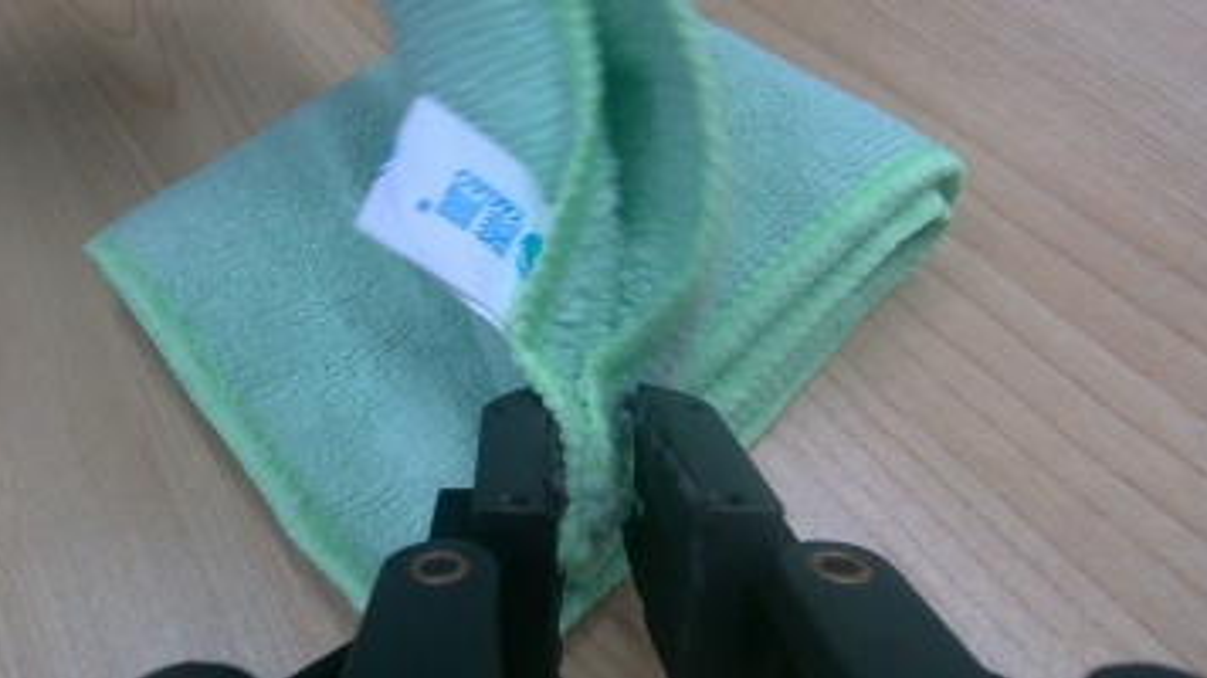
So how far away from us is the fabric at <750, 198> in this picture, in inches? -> That's 4.9 in.
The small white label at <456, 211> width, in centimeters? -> Roughly 2.4 cm.
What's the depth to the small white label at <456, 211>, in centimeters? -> The small white label at <456, 211> sits about 9.5 cm away.
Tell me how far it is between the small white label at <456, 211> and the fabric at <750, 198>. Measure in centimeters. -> That's roughly 5.7 cm.
